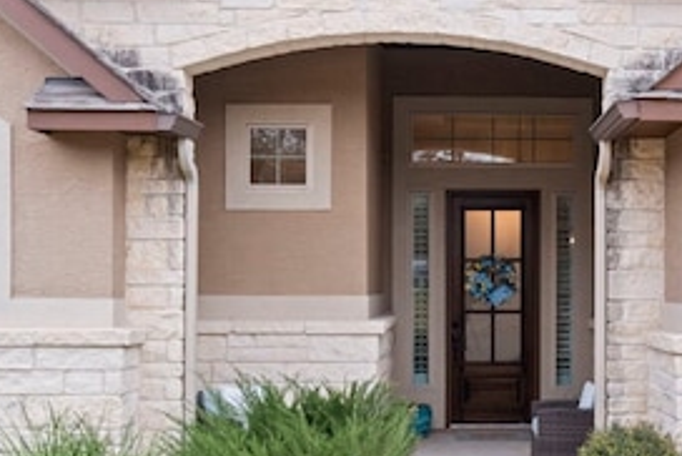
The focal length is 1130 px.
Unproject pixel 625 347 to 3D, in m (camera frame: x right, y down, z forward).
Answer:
(2.26, 0.95, 8.76)

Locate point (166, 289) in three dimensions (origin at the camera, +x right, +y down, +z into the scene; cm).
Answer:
(-135, 49, 909)

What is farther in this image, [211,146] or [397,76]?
[397,76]

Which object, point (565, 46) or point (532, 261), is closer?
point (565, 46)

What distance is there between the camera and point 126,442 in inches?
316

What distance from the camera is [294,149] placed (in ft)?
34.8

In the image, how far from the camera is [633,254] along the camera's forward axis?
344 inches

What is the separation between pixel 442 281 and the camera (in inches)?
497

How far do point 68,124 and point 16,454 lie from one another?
92.5 inches

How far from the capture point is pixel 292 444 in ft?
20.7

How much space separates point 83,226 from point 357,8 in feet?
8.75

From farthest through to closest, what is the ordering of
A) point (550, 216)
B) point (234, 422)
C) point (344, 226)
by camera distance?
point (550, 216)
point (344, 226)
point (234, 422)

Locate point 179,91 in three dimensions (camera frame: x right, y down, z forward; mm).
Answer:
(-1243, -1062, 9144)

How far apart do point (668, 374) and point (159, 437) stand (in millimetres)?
3727

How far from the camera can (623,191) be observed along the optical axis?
28.8 feet

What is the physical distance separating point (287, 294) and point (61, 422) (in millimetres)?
2850

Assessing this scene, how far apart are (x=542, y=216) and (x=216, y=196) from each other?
12.9ft

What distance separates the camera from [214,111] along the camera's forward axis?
420 inches

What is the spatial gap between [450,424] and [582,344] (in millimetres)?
1745

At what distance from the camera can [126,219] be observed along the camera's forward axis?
9.05 metres

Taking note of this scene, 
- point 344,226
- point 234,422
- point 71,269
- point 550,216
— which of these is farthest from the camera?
point 550,216

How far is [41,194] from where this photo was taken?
28.5ft

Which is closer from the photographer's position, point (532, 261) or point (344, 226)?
point (344, 226)
